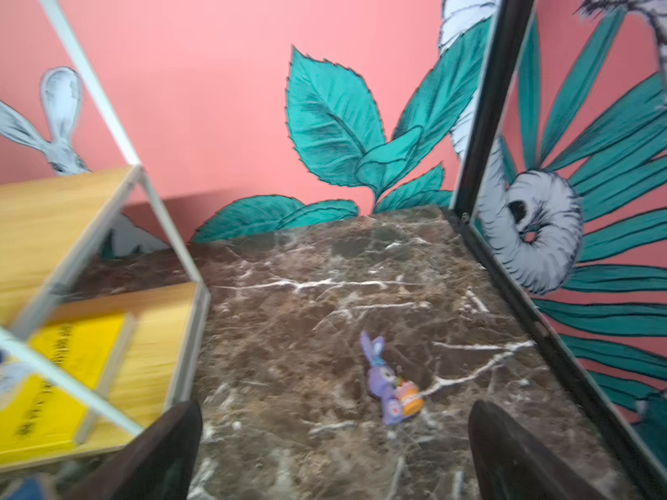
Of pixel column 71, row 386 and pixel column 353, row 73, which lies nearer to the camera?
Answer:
pixel column 71, row 386
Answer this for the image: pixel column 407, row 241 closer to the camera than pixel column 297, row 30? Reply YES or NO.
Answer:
NO
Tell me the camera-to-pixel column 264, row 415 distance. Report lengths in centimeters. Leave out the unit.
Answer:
31.2
